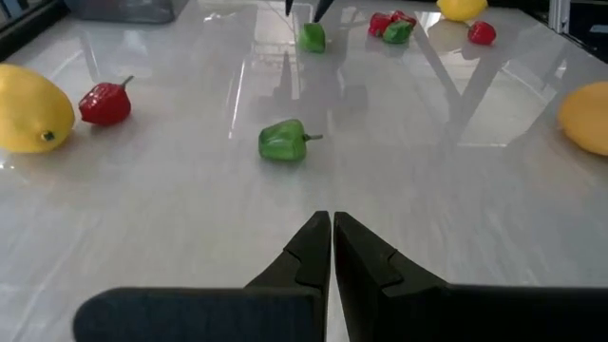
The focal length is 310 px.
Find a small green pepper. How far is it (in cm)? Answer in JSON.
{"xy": [283, 138], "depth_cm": 21.4}
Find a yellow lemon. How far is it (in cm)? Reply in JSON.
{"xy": [36, 112], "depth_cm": 19.4}
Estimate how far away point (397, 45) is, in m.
0.40
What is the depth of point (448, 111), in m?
0.30
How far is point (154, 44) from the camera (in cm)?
34.8
